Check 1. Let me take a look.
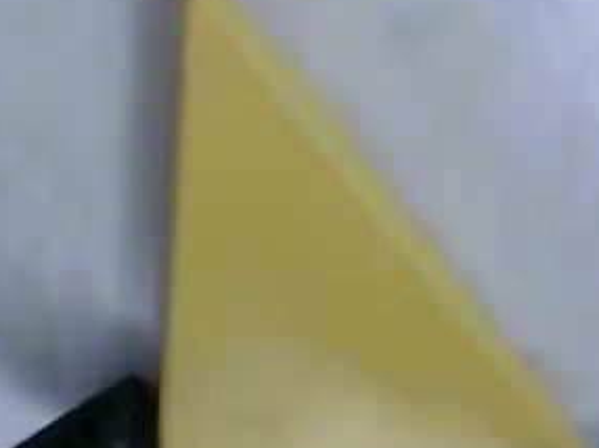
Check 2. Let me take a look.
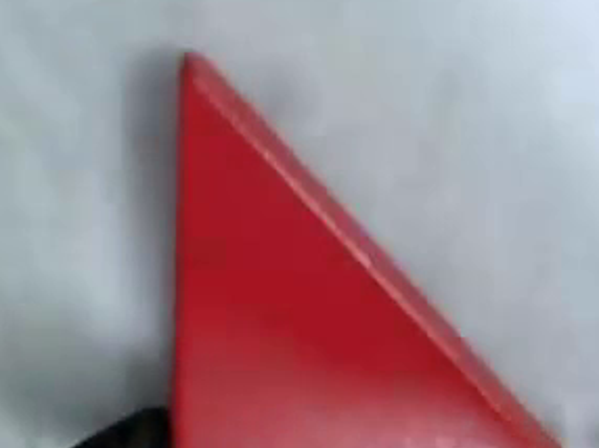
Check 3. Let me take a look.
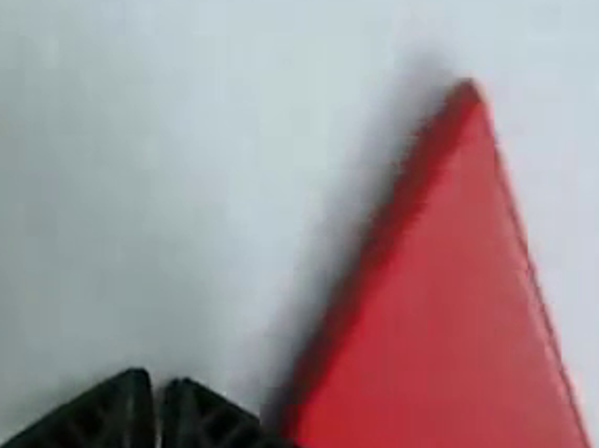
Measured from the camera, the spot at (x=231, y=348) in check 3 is 0.126 metres away.
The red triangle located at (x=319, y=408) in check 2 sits 0.112 metres from the camera.
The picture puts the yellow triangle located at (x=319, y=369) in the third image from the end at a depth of 0.121 metres.
